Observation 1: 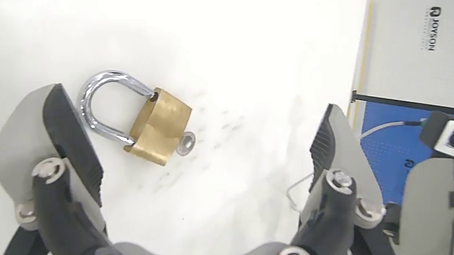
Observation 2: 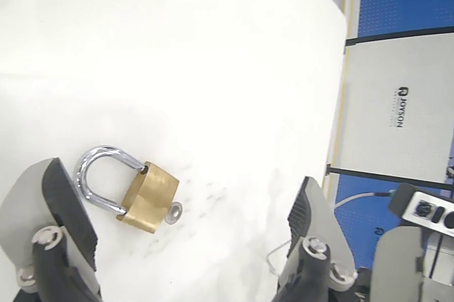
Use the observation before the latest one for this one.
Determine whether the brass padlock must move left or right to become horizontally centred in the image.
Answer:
right
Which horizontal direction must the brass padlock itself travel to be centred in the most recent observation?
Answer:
right
